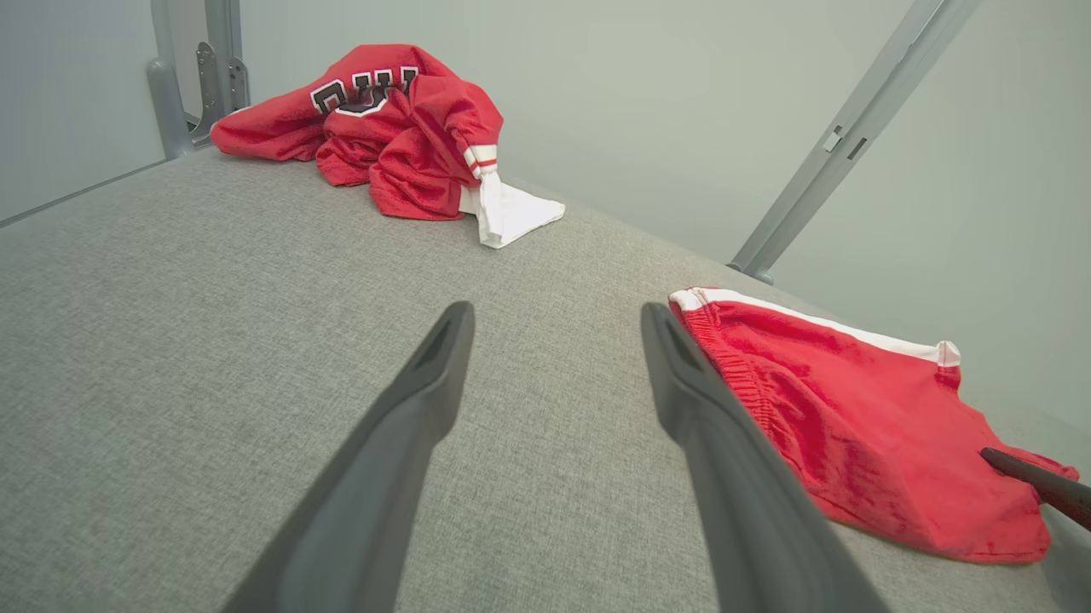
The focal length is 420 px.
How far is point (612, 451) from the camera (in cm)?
20.7
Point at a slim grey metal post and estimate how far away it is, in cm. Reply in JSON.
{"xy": [930, 26], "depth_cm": 51.4}
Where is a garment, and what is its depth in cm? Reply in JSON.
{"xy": [395, 124], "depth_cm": 31.0}
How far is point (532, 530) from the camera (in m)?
0.170
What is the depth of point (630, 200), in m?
0.731
